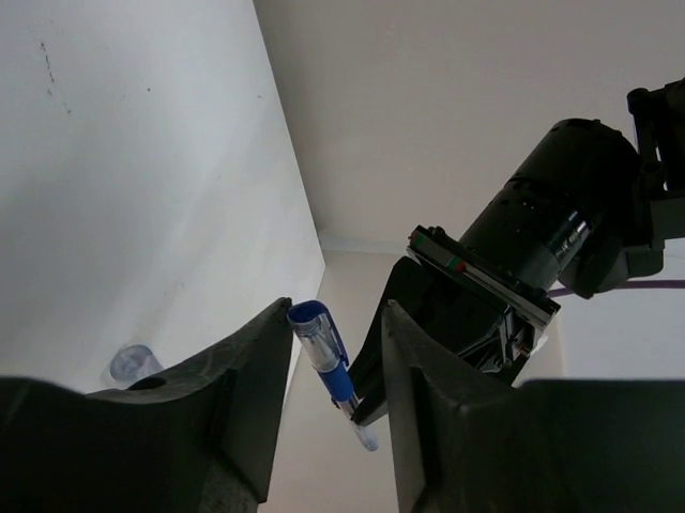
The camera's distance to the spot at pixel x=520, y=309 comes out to 19.6 cm.
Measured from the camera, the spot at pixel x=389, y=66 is 54.5 cm away.
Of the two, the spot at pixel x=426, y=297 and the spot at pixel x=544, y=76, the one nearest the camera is the spot at pixel x=426, y=297.
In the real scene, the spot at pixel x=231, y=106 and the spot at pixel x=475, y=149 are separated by 36.8 cm, point to point.
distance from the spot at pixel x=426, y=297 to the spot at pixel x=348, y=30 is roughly 42.8 cm
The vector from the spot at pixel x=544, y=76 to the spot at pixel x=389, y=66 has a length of 19.3 cm.
